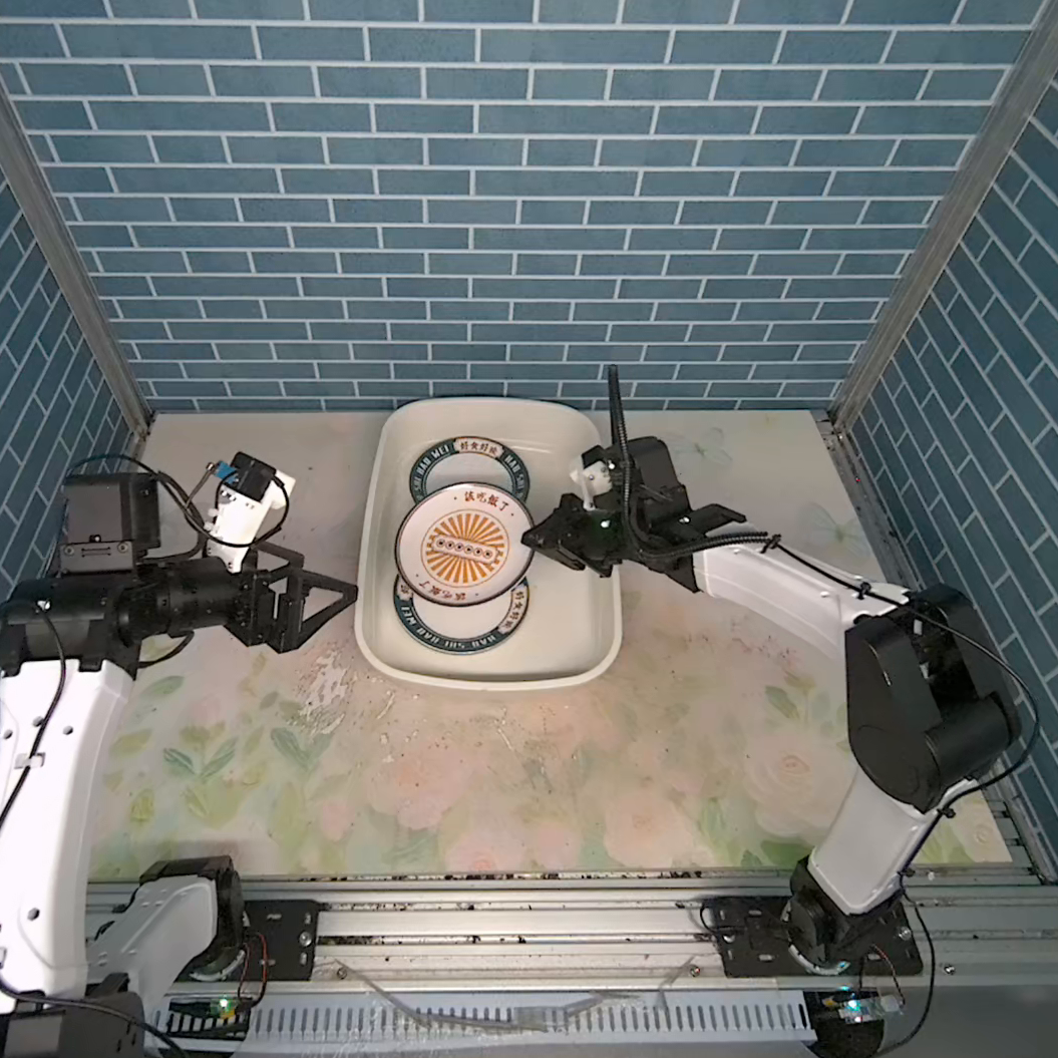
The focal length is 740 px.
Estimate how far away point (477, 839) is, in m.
0.809
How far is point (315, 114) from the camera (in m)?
0.889
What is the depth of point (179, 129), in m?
0.903
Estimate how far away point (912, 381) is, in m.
1.103
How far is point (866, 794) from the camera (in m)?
0.557
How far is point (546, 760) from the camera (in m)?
0.875
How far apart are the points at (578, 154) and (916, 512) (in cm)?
71.3
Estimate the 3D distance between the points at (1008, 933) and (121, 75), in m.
1.359
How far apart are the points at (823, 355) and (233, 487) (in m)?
0.991
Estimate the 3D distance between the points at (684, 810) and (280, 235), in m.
0.892
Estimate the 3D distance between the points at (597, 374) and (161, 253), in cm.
68.5
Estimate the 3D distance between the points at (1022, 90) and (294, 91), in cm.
84.5
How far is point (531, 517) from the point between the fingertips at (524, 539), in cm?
2.8
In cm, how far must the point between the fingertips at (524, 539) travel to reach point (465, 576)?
8.6
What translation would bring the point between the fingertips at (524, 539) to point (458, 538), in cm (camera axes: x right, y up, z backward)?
-8.2, -0.1, -2.8
